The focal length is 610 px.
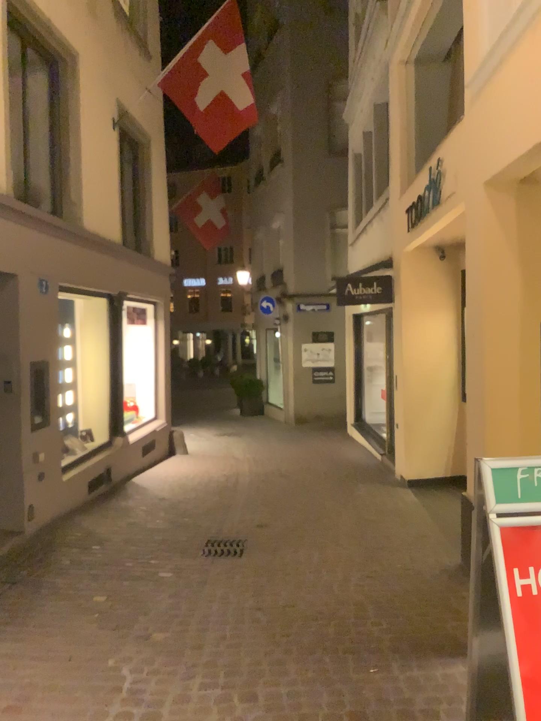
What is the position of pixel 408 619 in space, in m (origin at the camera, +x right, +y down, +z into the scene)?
(0.82, 1.57, 3.56)

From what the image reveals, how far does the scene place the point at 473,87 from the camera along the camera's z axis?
4.12 meters

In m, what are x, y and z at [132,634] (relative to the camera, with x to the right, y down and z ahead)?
(-0.79, 1.62, 3.49)

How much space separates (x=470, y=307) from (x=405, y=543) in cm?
203

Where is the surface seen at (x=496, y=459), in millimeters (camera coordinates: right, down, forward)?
(796, 374, 2127)

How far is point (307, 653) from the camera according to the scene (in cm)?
323

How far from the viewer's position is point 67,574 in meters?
4.43

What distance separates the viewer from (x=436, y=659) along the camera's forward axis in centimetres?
310

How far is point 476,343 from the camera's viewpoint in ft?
13.9

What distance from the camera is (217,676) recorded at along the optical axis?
304cm

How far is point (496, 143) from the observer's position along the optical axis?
359 centimetres

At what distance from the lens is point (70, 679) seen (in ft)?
9.89

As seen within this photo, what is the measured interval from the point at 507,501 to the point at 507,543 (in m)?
0.14

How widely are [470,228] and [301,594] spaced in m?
2.74

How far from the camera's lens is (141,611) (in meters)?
3.80
